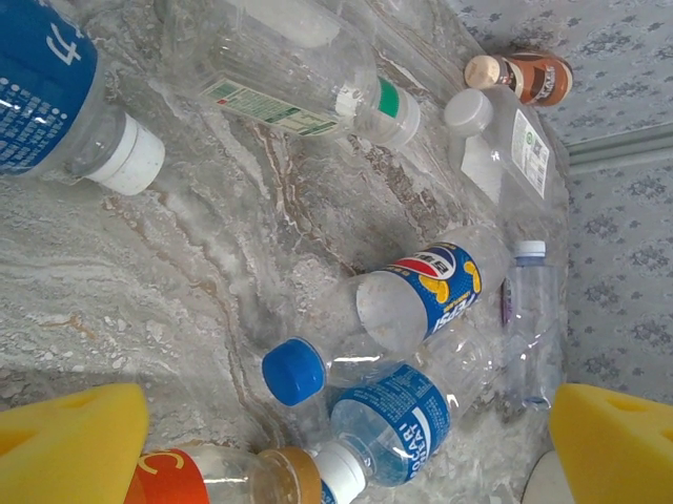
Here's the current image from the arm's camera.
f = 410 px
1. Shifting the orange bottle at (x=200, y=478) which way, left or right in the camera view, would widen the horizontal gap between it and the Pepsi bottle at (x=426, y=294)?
Left
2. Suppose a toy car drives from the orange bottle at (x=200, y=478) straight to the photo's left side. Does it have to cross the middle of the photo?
No
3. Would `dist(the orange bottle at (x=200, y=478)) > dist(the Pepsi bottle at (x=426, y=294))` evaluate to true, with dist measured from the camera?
No
